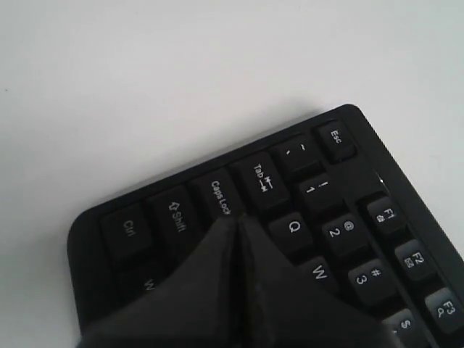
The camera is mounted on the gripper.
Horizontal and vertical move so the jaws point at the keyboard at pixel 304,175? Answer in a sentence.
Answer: Jog 30mm right and 14mm up.
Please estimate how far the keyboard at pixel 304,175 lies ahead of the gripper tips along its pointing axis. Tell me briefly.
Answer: 38mm more.
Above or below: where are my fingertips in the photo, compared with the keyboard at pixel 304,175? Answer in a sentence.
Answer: In the photo, the fingertips are below the keyboard at pixel 304,175.
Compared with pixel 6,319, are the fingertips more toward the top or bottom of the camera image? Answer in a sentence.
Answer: The fingertips are nearer the top of the camera image than pixel 6,319.
